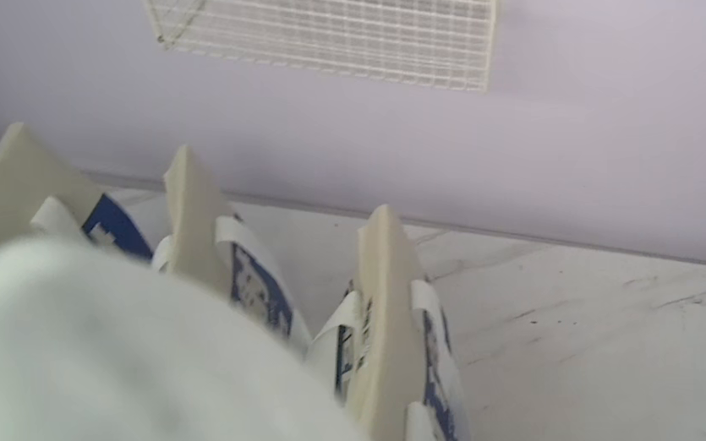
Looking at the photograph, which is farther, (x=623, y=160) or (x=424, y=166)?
(x=424, y=166)

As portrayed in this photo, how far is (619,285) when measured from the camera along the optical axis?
68.7 centimetres

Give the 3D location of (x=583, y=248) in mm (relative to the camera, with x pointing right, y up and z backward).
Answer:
(317, -36, -730)

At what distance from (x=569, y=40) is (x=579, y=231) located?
0.873 feet

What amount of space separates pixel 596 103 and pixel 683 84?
0.097m

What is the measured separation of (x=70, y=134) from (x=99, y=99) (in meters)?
0.084

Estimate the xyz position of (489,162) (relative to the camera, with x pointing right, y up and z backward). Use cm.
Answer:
(17.5, 6.9, -70.0)

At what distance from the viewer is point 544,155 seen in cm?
66.9

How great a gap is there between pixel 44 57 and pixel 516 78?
1.816ft

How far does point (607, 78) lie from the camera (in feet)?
1.900

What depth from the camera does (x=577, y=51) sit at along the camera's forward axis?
571 millimetres

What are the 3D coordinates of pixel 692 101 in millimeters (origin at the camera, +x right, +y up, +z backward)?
(378, 125, -566)

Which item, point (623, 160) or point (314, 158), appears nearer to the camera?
point (623, 160)

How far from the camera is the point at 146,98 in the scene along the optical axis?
0.776m

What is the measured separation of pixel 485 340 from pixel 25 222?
441 millimetres

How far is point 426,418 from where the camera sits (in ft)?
1.186

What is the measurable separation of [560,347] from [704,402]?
17.2 cm

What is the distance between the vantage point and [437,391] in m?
0.392

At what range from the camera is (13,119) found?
859 mm

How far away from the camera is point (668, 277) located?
0.688 meters
